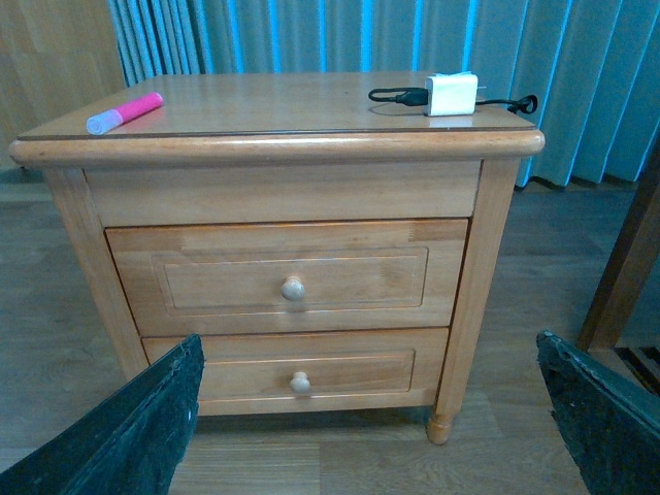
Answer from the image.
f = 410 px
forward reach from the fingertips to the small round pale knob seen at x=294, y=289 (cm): 28.9
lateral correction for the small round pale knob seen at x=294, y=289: left
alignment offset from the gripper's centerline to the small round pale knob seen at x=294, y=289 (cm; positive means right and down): [-4.8, 18.7]
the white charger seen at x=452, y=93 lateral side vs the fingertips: right
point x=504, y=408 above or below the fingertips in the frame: below
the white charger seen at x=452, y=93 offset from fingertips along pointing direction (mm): 359
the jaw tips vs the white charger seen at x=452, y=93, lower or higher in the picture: lower
